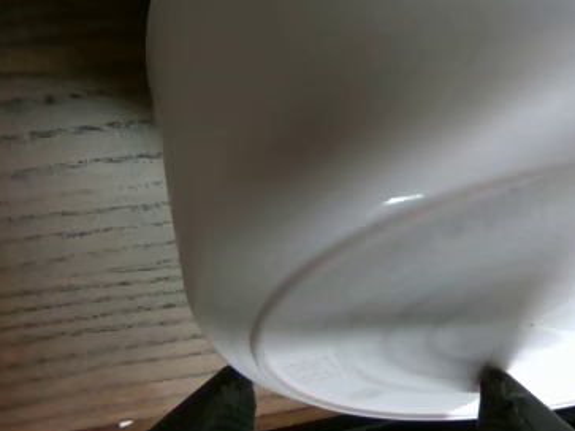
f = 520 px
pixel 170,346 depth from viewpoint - 5.9 inches
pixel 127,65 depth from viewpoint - 4.0 inches
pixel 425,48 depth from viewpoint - 2.1 inches
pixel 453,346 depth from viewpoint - 3.3 inches
